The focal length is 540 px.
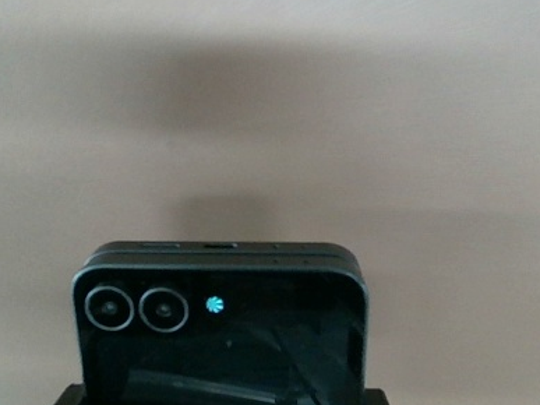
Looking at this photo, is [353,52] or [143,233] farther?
[143,233]

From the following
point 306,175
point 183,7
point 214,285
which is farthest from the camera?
point 306,175

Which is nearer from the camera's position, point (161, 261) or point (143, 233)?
point (161, 261)

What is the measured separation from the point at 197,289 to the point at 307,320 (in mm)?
27

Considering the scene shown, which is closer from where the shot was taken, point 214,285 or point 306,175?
point 214,285

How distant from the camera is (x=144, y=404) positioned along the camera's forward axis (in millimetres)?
140

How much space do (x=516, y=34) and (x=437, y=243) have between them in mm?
81

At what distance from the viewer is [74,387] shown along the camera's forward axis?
0.495 feet

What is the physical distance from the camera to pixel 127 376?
13.7 centimetres

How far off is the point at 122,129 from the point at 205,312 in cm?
9.5

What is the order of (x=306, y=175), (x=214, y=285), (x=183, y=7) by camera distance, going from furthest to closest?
(x=306, y=175) > (x=183, y=7) > (x=214, y=285)

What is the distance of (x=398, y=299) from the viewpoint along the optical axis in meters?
0.222

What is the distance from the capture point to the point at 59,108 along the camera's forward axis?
197 mm

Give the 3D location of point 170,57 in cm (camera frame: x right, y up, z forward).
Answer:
(-3.5, 5.1, 19.0)

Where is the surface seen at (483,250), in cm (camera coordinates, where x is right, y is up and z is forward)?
(8.4, -1.9, 21.4)

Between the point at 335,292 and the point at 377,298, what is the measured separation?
101 millimetres

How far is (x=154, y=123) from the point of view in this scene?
19.8 centimetres

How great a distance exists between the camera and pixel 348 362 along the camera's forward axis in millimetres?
133

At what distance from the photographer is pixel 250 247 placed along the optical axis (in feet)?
0.456

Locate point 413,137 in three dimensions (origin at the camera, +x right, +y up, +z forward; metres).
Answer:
(0.052, 0.024, 0.198)

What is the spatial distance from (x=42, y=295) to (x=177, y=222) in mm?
68

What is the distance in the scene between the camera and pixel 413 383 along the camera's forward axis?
23.7 cm

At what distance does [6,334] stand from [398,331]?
0.554 feet
